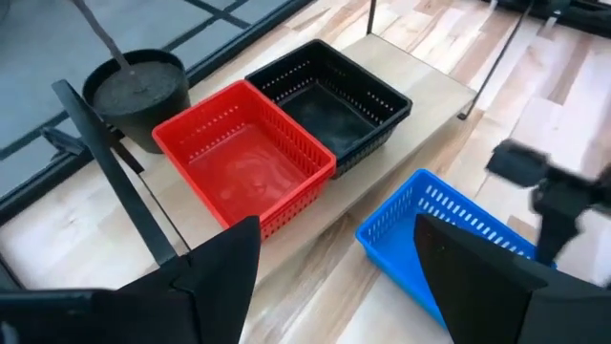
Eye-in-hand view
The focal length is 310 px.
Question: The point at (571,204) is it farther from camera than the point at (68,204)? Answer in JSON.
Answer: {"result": false}

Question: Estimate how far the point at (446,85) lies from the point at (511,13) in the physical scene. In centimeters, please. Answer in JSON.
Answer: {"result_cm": 32.3}

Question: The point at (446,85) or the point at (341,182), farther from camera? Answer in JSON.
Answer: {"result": "point at (446,85)"}

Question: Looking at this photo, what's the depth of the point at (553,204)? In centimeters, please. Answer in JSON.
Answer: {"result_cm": 21.8}

